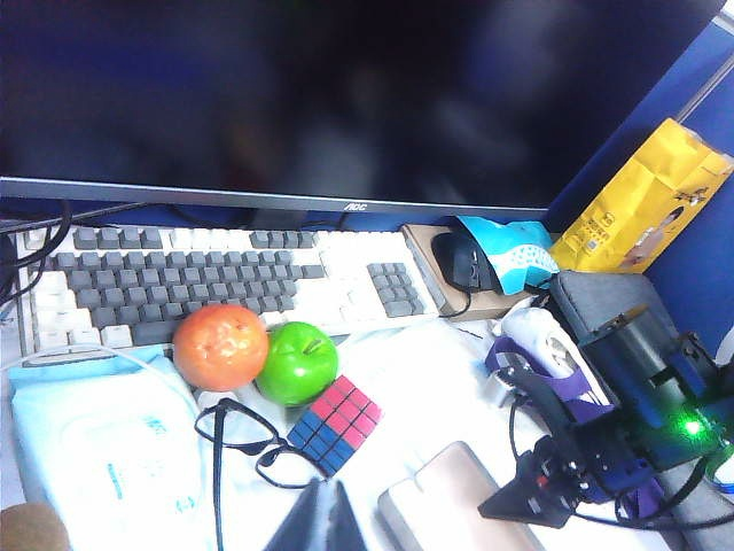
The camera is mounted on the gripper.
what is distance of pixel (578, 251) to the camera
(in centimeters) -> About 85.9 cm.
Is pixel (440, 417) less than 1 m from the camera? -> Yep.
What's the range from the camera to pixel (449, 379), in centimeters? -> About 63.2 cm.
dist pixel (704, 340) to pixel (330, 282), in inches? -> About 25.1 in.
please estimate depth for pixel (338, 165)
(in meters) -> About 0.440 m.
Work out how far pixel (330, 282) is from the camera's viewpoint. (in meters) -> About 0.605 m.
